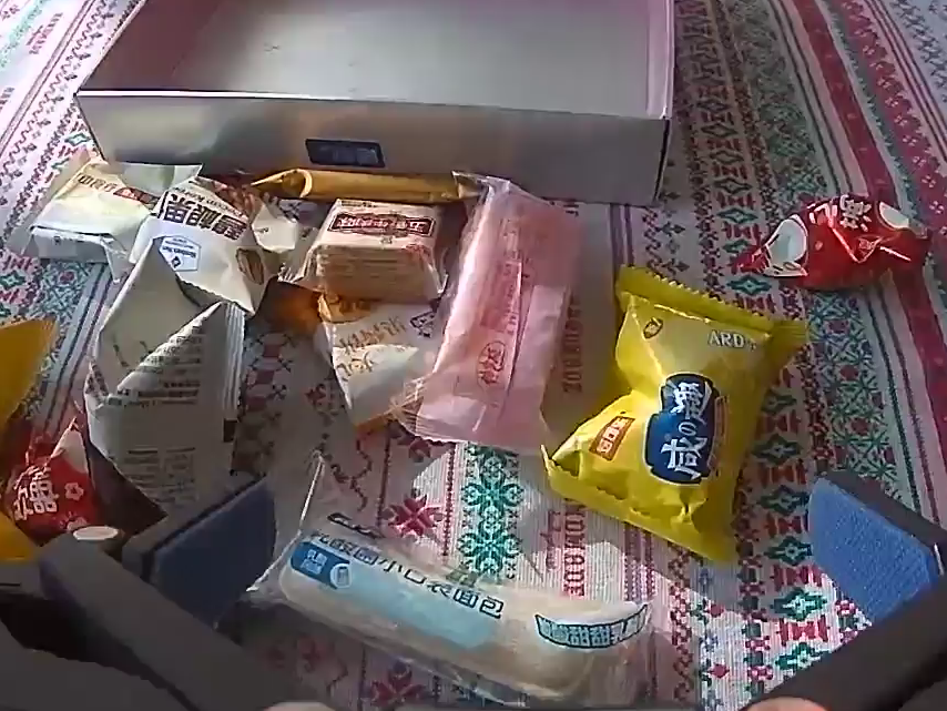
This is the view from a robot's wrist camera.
Which direction on screen, down or up, brings the red packet at (834,243) to the box at (366,28)? Answer: up
Is the red packet at (834,243) too wide to be grasped by fingers that can open only to 7 centimetres? Yes or no? Answer: no
Which direction, right or left, gets the box at (366,28) over to the yellow packet at (661,454)? Answer: right
To place the box at (366,28) at the red packet at (834,243), which direction across the image would it travel, left or right? Answer: right
